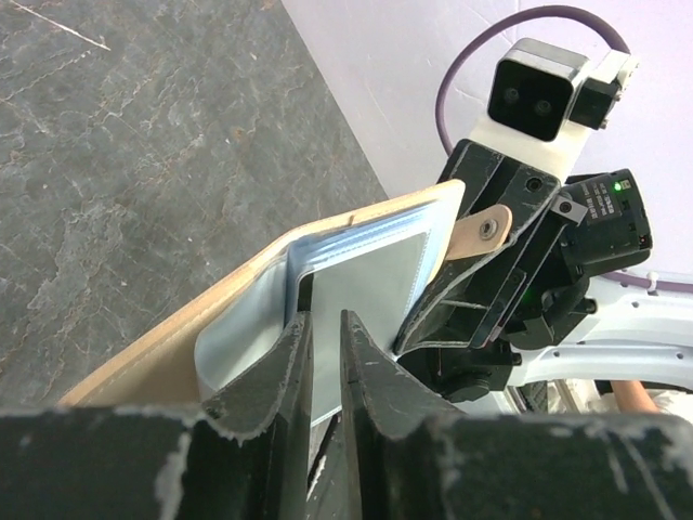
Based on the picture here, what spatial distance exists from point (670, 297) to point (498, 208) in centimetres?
25.7

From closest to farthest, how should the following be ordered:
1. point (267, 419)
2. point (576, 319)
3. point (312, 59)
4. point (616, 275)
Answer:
1. point (267, 419)
2. point (576, 319)
3. point (616, 275)
4. point (312, 59)

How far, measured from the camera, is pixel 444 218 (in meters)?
0.177

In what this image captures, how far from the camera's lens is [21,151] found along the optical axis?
272mm

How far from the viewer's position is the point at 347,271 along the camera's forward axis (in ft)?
0.507

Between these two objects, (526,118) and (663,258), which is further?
(663,258)

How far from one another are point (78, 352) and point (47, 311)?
0.097 feet

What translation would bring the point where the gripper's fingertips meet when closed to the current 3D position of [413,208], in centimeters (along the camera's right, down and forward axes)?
(3.0, -3.7, 1.3)

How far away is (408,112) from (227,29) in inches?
11.44

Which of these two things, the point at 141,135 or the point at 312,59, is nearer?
the point at 141,135

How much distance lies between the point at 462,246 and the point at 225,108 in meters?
0.319

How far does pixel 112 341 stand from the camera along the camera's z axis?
0.285 metres

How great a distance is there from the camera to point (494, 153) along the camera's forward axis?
24.9 cm

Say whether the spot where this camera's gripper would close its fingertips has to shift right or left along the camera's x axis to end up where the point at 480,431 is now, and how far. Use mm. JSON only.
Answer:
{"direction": "right", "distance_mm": 16}

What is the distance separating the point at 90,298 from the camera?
282mm

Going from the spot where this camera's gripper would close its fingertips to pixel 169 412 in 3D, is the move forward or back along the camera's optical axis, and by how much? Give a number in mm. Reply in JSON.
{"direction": "back", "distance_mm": 115}

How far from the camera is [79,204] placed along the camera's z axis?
0.295m

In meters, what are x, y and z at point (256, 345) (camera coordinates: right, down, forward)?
(-0.029, 0.027, 0.149)

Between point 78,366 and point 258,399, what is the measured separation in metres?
0.235

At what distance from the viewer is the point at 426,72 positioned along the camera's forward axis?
653 millimetres

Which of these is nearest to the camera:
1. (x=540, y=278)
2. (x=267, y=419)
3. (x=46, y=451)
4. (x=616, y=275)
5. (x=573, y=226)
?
(x=46, y=451)

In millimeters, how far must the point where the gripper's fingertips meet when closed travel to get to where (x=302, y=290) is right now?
13

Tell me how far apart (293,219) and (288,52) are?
24.7 cm

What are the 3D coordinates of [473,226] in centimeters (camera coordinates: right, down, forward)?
(6.1, -1.6, 22.7)

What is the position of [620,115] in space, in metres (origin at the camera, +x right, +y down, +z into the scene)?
(0.353, -0.186, 0.611)

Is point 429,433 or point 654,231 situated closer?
point 429,433

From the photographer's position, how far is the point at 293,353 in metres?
0.105
